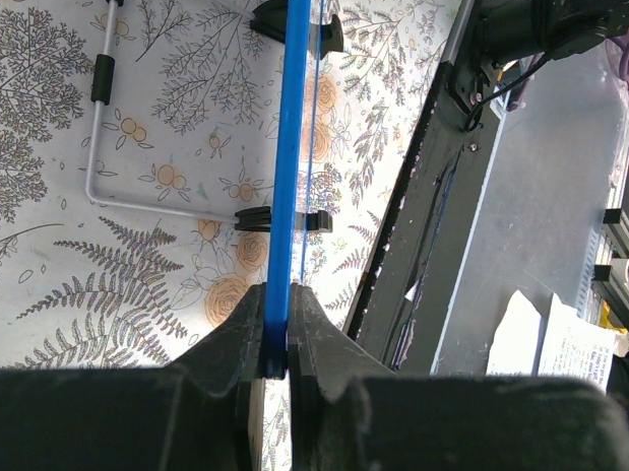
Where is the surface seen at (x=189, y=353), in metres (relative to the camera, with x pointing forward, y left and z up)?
(0.085, 0.025, -0.023)

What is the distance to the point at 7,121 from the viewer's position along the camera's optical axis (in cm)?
21.8

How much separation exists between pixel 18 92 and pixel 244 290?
182 mm

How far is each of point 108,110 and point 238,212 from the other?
0.348ft

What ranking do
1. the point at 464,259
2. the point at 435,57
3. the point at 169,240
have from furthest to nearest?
the point at 464,259, the point at 435,57, the point at 169,240

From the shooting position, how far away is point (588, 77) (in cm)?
75.1

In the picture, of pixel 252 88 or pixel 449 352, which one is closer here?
pixel 252 88

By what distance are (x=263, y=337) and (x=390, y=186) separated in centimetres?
33.7

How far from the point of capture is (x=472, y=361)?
0.513 meters

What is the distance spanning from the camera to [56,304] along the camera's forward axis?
0.233 meters

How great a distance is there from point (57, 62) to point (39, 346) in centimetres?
15.7

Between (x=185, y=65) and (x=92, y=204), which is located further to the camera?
(x=185, y=65)

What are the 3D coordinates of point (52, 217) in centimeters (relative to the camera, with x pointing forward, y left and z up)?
(23.2, 14.5, 1.0)

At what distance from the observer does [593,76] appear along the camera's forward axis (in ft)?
2.511

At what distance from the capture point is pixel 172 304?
0.912 ft

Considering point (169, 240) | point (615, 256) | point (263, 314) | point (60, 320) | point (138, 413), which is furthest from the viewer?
point (615, 256)

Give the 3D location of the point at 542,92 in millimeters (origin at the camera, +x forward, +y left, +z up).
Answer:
(632, -319, 201)

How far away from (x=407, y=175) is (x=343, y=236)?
108mm

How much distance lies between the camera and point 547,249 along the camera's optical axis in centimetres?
64.8

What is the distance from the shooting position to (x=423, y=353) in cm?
45.2

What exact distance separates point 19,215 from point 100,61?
9.8cm

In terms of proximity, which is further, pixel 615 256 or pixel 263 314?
pixel 615 256

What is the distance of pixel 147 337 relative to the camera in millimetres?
267
